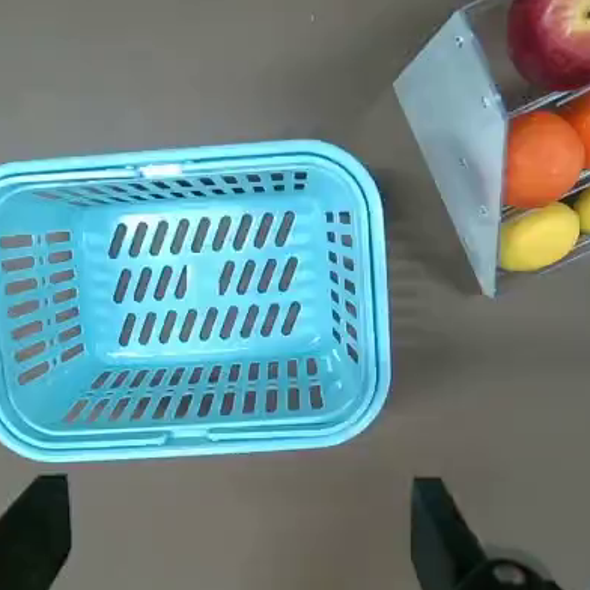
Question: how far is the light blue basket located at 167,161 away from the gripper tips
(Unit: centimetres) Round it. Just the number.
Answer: 32

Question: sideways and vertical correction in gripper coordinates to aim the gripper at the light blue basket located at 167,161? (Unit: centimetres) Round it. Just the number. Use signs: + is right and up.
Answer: [-7, 11]

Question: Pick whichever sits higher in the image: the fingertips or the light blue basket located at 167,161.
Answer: the light blue basket located at 167,161

